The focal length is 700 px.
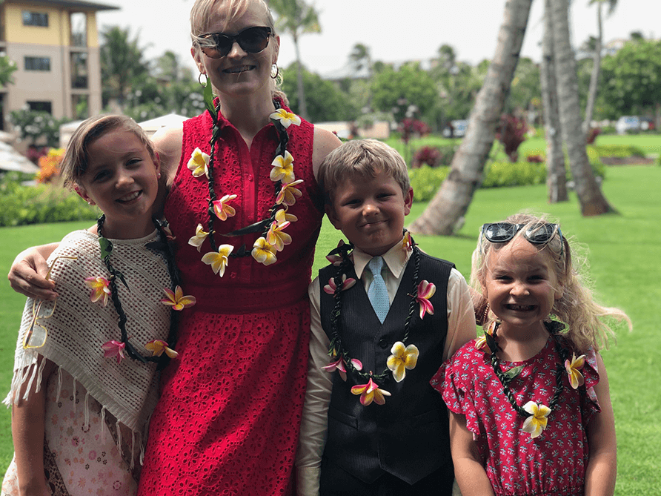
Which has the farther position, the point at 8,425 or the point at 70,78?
the point at 70,78

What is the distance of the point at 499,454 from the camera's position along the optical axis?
209 cm

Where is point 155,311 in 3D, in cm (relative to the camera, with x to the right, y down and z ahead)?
(-59, 21, 237)

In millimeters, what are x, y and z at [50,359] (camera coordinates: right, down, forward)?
(-886, 353, 2215)

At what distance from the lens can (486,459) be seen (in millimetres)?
2145

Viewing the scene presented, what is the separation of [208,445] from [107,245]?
726 mm

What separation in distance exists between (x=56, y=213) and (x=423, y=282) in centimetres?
1307

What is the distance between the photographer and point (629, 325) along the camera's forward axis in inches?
92.8

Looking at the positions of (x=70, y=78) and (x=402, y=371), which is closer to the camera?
(x=402, y=371)

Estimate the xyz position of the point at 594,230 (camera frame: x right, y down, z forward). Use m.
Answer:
(4.56, -0.29, 12.03)

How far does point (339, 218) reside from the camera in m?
2.29

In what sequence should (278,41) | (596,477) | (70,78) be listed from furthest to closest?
1. (70,78)
2. (278,41)
3. (596,477)

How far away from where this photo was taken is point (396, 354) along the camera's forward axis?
7.12 feet

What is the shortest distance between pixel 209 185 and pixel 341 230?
47 centimetres

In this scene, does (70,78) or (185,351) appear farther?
(70,78)

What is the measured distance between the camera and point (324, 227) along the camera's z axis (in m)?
2.52

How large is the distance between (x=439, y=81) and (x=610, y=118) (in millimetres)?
15915

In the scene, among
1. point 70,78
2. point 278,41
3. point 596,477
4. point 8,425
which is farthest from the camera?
point 70,78

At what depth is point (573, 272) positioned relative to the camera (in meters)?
2.22

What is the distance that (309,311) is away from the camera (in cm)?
242

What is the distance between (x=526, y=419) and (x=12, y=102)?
124 ft

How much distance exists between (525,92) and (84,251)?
200 feet

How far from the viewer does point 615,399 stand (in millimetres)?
5024
